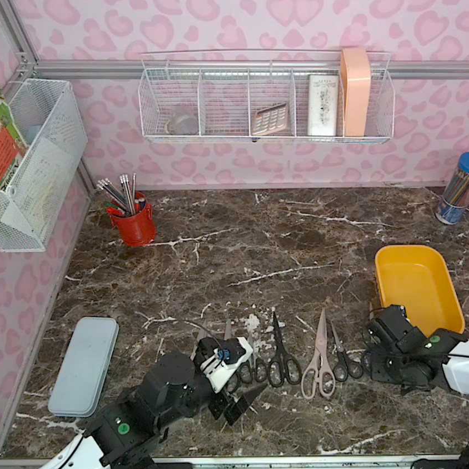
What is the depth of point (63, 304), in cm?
99.3
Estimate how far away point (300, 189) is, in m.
1.237
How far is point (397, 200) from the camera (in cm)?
120.9
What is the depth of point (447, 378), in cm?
59.5
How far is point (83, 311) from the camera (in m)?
0.984
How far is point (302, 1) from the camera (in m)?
0.885
